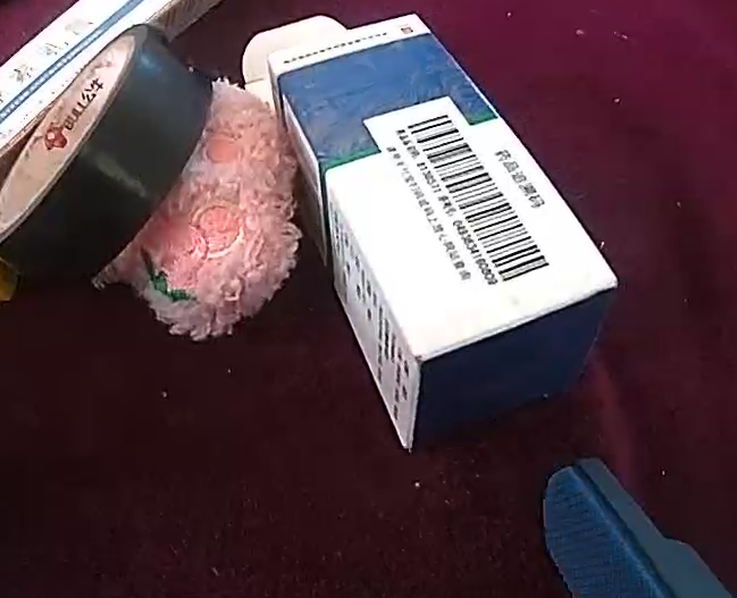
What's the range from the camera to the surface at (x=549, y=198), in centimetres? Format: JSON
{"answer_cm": 11.2}
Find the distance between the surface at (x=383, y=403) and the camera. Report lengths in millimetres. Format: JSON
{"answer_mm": 131}
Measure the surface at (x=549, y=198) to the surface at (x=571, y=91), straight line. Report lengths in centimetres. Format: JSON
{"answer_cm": 7.9}
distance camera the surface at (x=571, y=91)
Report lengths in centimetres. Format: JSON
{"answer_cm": 17.6}
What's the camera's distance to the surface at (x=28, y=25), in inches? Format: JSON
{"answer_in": 8.2}
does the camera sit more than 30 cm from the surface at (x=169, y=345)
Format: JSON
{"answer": false}
